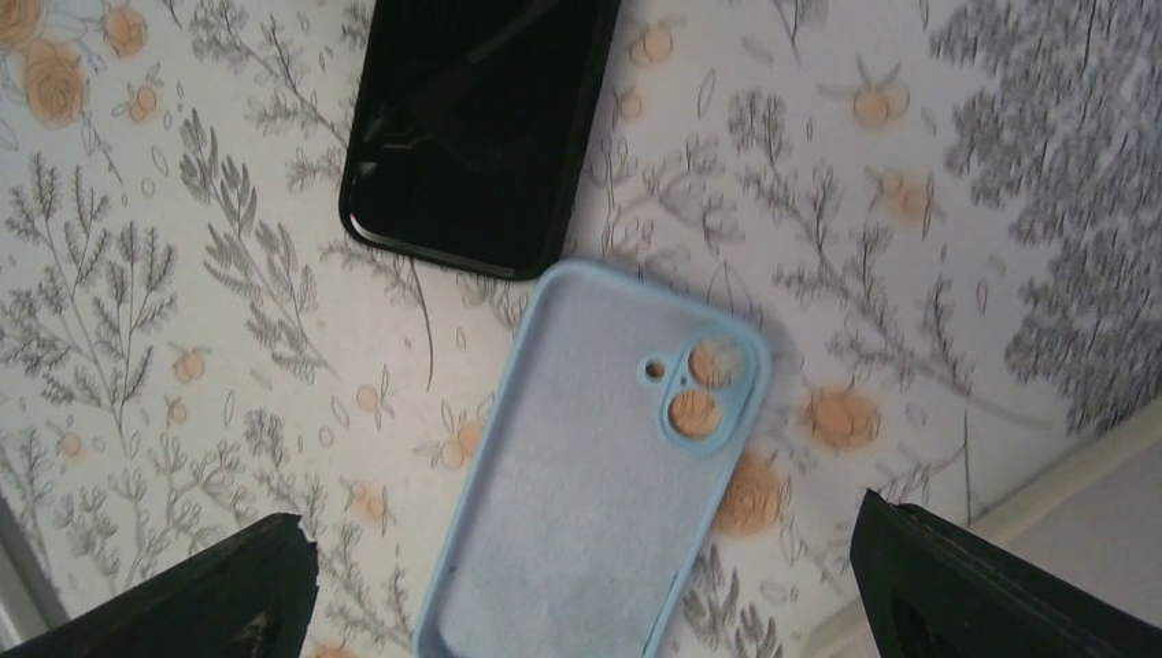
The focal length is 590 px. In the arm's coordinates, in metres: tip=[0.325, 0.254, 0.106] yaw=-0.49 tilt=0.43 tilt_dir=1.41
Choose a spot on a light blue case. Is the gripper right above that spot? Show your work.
Light blue case: pixel (595, 487)
Spot straight below the gripper: (643, 427)
Offset right in the image ≈ -0.016 m
Offset up in the image ≈ -0.021 m
Image right, in the arm's axes = (cos(yaw), sin(yaw)) = (cos(-0.49), sin(-0.49)) = (0.882, -0.471)
Image up, in the arm's axes = (-sin(yaw), cos(yaw)) = (0.471, 0.882)
Move = offset right × image right + offset up × image up = -0.016 × (0.882, -0.471) + (-0.021) × (0.471, 0.882) = (-0.024, -0.011) m
Target = tip + move = (0.325, 0.254) + (-0.024, -0.011) = (0.301, 0.243) m
Length of the move = √((-0.024)² + (-0.011)²) = 0.026 m
Lined up (within 0.02 m)? 0.026 ≥ 0.02, so no
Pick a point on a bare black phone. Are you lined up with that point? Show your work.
Bare black phone: pixel (481, 67)
Spot straight below the gripper: (643, 427)
Offset right in the image ≈ -0.048 m
Offset up in the image ≈ 0.114 m
Image right, in the arm's axes = (cos(yaw), sin(yaw)) = (cos(-0.49), sin(-0.49)) = (0.882, -0.471)
Image up, in the arm's axes = (-sin(yaw), cos(yaw)) = (0.471, 0.882)
Move = offset right × image right + offset up × image up = -0.048 × (0.882, -0.471) + 0.114 × (0.471, 0.882) = (0.011, 0.123) m
Target = tip + move = (0.325, 0.254) + (0.011, 0.123) = (0.336, 0.377) m
Length of the move = √(0.011² + 0.123²) = 0.123 m
Lined up (within 0.02 m)? 0.123 ≥ 0.02, so no
